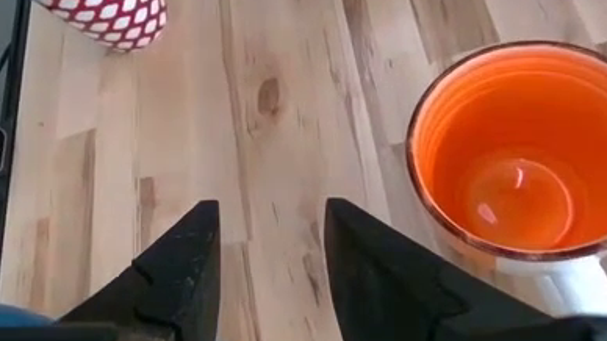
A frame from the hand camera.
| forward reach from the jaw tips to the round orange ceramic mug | 13.8 centimetres |
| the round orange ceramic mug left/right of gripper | right |
